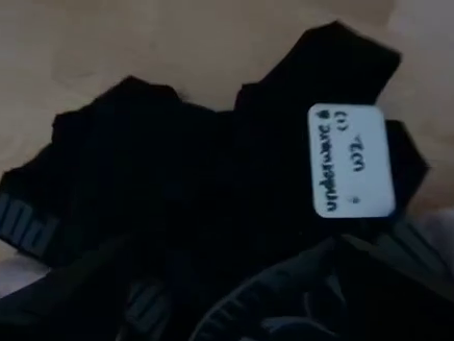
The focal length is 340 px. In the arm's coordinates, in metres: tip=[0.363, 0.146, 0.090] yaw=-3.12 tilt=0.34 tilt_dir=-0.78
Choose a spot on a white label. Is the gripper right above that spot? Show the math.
White label: at (350, 162)
Where the gripper would land: (249, 222)
Error right in the picture ≈ 0.042 m
Error up in the picture ≈ 0.026 m
Picture right, in the arm's axes = (cos(yaw), sin(yaw)) = (cos(-3.12), sin(-3.12)) = (-1.000, -0.022)
Picture up, in the arm's axes = (-sin(yaw), cos(yaw)) = (0.022, -1.000)
Move = error right × picture right + error up × picture up = 0.042 × (-1.000, -0.022) + 0.026 × (0.022, -1.000) = (-0.041, -0.027) m
New position = tip + move = (0.363, 0.146) + (-0.041, -0.027) = (0.322, 0.119) m
Distance to move = √((-0.041)² + (-0.027)²) = 0.049 m
Lined up (within 0.02 m)? 0.049 ≥ 0.02, so no
